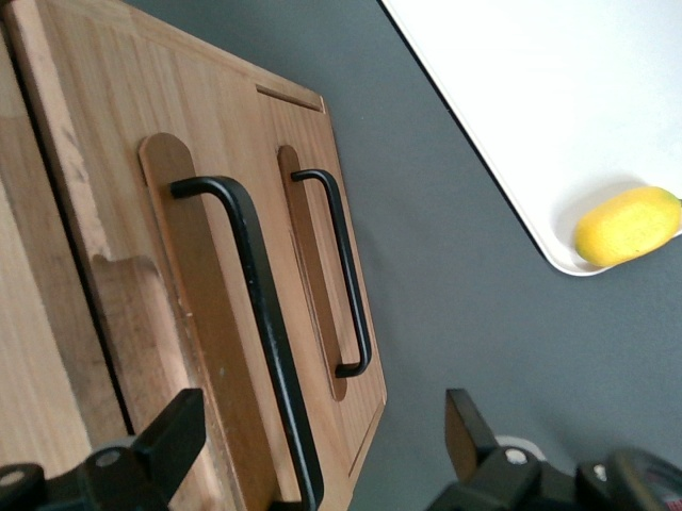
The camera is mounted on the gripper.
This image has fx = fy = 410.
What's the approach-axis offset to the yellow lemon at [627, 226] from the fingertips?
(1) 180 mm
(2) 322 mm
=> (1)
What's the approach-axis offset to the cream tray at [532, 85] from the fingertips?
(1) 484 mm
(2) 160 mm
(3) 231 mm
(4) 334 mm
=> (3)
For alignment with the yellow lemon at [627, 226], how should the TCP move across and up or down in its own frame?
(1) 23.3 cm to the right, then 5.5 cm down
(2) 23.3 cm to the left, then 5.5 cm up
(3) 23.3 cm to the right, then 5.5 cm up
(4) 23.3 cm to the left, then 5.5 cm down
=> (3)
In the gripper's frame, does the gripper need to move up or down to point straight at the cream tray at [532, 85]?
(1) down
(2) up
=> (2)
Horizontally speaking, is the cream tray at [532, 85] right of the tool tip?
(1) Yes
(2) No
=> (1)
